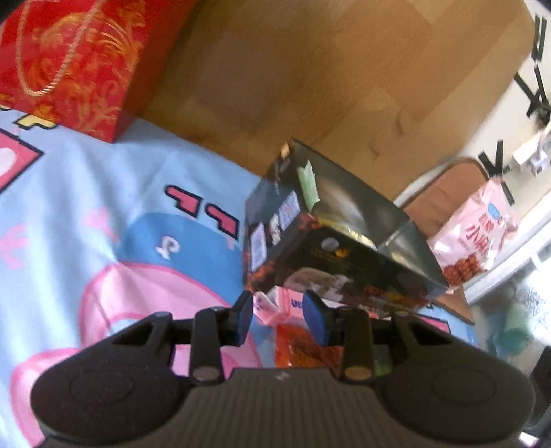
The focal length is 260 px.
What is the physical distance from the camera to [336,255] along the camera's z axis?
0.168 meters

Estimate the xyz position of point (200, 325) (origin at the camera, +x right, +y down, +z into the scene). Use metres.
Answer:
(-0.029, 0.032, 0.085)

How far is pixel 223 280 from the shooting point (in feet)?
0.604

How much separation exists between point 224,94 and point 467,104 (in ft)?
1.108

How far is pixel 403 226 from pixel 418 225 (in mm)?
186

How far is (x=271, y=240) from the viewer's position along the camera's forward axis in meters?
0.177

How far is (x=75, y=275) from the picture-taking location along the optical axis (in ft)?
0.380

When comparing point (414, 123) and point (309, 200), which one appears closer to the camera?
point (309, 200)

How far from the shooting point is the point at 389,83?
0.262 m

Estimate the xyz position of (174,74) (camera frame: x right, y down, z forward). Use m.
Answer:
(-0.131, -0.197, 0.245)

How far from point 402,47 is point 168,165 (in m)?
0.303

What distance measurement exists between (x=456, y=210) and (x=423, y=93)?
22.5 centimetres

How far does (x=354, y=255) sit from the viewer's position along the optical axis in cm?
17.0

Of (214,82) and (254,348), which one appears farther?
(214,82)

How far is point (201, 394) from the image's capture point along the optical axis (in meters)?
0.050

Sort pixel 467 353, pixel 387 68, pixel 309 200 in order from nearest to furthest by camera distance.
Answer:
pixel 467 353
pixel 309 200
pixel 387 68

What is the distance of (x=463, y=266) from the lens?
0.387 metres
